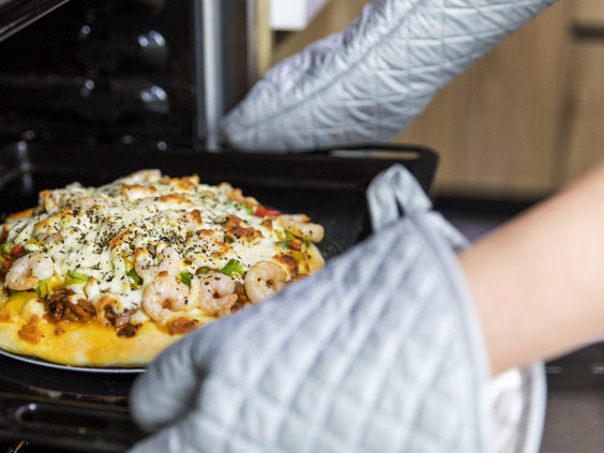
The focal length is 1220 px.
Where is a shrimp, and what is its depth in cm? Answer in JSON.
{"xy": [29, 271], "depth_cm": 80.8}
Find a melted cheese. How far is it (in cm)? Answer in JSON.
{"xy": [146, 226], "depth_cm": 84.6}
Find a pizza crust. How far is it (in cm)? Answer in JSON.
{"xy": [89, 319], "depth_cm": 78.0}
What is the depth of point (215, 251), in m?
0.82
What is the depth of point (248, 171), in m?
1.01
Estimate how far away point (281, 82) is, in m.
0.99
